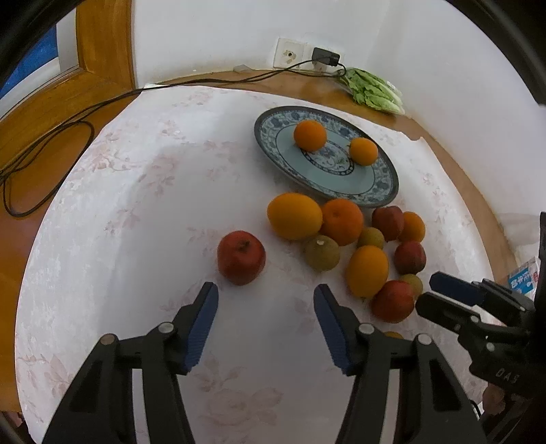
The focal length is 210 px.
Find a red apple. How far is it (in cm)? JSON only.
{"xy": [241, 255], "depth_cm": 11.4}
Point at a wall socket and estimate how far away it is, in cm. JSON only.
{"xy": [285, 53], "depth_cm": 38.0}
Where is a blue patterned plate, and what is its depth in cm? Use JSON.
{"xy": [327, 170], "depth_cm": 20.3}
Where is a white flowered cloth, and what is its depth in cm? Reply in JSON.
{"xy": [177, 173], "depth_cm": 17.0}
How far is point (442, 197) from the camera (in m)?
0.246
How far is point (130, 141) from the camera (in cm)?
18.3
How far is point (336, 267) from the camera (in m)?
0.152
